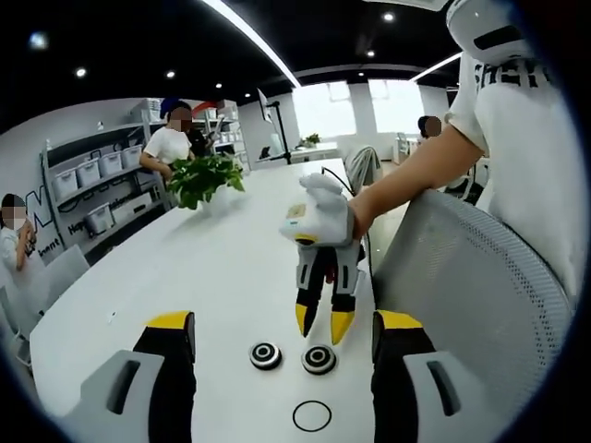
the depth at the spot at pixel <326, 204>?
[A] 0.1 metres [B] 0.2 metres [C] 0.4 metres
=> [B] 0.2 metres
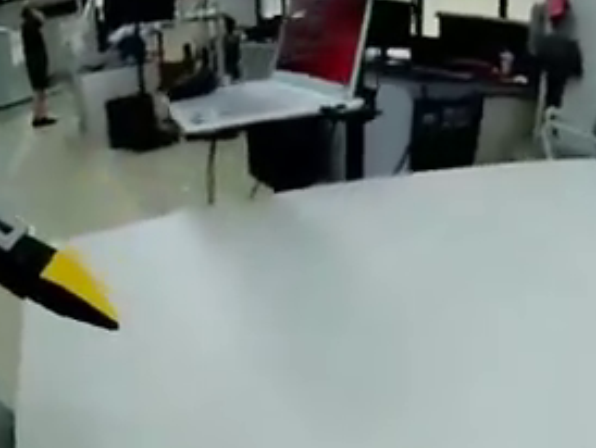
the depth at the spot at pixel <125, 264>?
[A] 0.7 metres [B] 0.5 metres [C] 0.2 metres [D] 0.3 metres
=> [B] 0.5 metres
